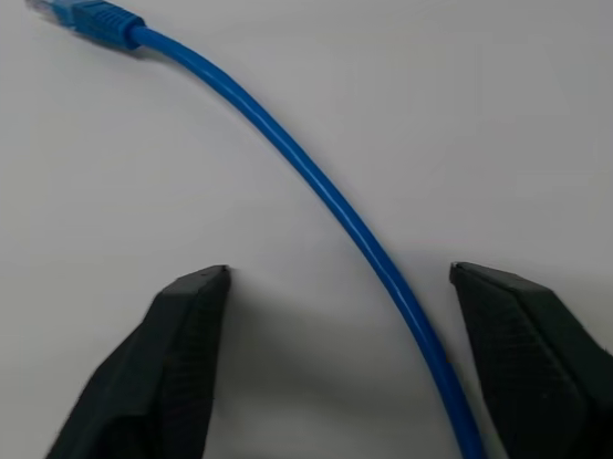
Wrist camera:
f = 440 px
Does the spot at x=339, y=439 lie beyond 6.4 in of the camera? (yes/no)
no
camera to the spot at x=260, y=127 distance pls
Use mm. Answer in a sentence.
Along the camera's viewing axis, the spot at x=260, y=127 is 107 mm out.
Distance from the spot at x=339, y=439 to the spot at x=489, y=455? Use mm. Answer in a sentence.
The spot at x=489, y=455 and the spot at x=339, y=439 sit about 32 mm from each other.
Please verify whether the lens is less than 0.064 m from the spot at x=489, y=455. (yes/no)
no
